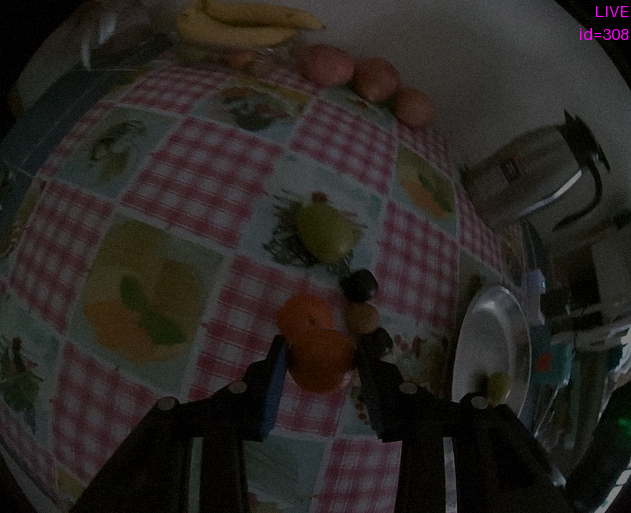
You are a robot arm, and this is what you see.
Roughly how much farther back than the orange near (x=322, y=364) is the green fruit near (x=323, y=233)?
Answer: around 7 centimetres
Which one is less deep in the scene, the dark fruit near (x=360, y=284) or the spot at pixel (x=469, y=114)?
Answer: the dark fruit near (x=360, y=284)
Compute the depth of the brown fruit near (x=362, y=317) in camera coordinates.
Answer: around 18 centimetres
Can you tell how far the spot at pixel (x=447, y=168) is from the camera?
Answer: around 33 centimetres
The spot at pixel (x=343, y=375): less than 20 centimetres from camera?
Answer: yes
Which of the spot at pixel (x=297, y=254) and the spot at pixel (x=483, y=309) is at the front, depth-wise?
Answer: the spot at pixel (x=297, y=254)
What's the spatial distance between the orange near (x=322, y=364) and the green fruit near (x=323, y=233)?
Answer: around 10 centimetres
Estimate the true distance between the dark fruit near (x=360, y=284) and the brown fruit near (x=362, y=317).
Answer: around 3 centimetres
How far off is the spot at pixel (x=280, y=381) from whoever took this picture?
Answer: around 10 centimetres
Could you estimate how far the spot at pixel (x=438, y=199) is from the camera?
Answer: around 29 centimetres
